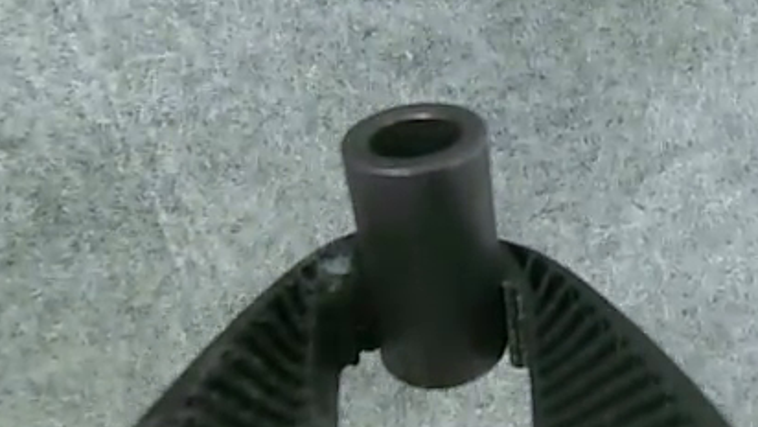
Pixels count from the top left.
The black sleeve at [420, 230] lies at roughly 11 cm from the camera.
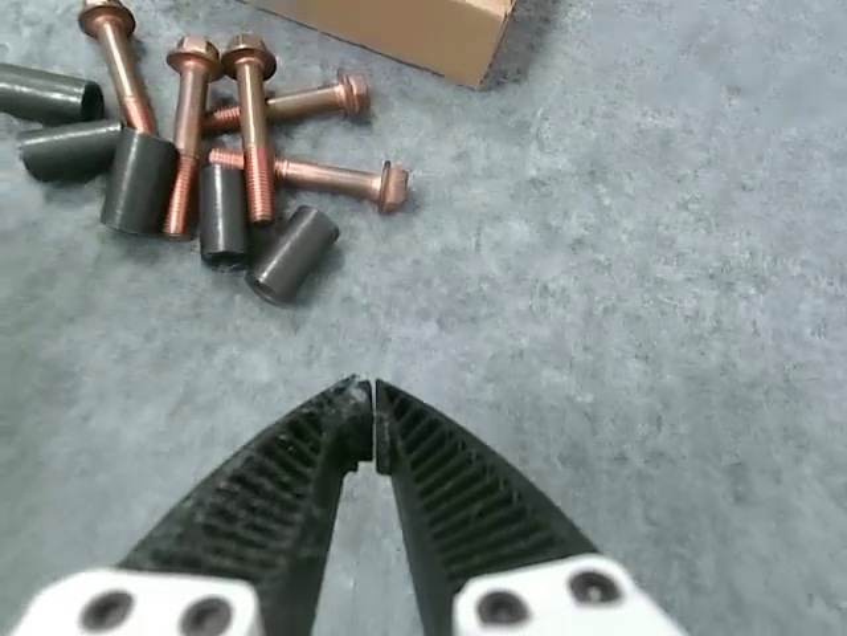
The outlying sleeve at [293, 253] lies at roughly 20 cm from the camera.
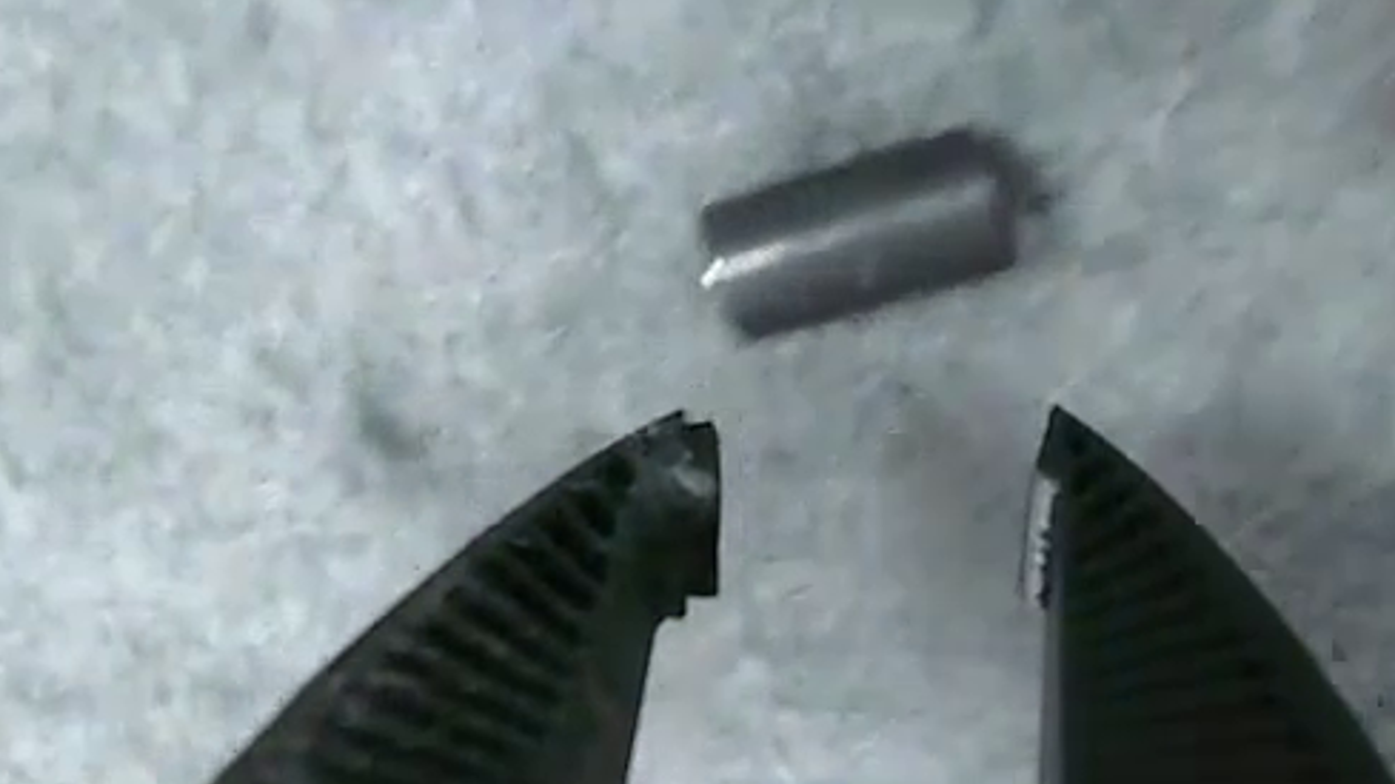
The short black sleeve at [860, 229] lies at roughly 16 cm from the camera.
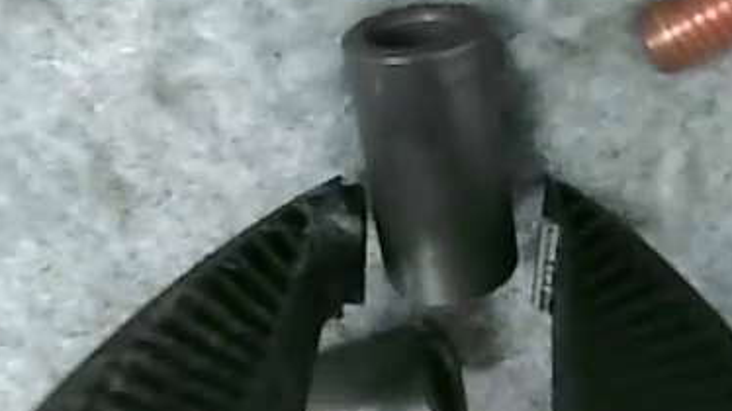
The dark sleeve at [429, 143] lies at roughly 11 cm from the camera.
